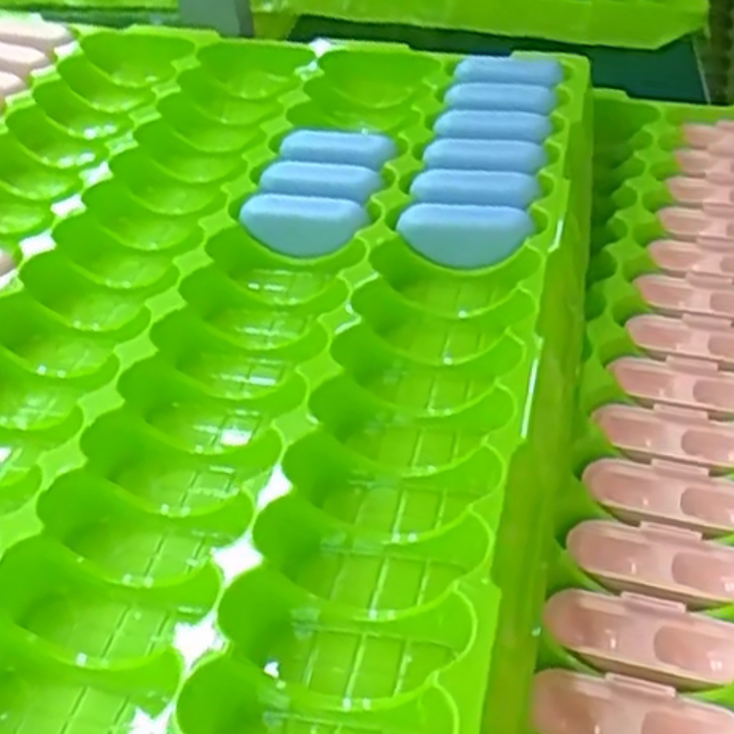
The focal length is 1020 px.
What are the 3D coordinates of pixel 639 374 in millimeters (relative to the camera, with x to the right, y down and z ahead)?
(111, 3, 417)

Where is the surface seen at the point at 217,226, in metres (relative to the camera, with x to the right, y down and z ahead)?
(-0.068, -0.064, 0.461)

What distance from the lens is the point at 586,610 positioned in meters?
0.335

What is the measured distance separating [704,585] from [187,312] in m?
0.223

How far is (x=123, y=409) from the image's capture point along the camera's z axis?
37.1cm

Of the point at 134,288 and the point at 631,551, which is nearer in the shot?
the point at 631,551

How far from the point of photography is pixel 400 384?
408 millimetres

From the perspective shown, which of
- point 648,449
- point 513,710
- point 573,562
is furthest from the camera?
point 648,449

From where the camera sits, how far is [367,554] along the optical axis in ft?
1.104

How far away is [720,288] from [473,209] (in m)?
0.117

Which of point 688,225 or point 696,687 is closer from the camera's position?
point 696,687

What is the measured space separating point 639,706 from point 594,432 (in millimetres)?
111

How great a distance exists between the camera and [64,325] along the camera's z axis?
43.7 centimetres

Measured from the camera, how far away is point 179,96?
55.5 centimetres

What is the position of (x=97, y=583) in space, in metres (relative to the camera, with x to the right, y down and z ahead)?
(-0.087, 0.070, 0.330)

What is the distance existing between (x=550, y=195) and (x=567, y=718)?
24.3cm

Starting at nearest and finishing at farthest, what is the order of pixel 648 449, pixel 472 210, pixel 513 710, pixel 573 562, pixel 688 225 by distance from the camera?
1. pixel 513 710
2. pixel 573 562
3. pixel 648 449
4. pixel 472 210
5. pixel 688 225

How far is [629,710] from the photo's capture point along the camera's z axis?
305 mm

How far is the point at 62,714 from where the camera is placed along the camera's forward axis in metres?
0.305

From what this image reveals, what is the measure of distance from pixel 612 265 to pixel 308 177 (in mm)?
148

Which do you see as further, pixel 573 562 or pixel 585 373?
pixel 585 373

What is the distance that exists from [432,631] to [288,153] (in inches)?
10.93

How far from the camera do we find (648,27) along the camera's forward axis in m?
0.685
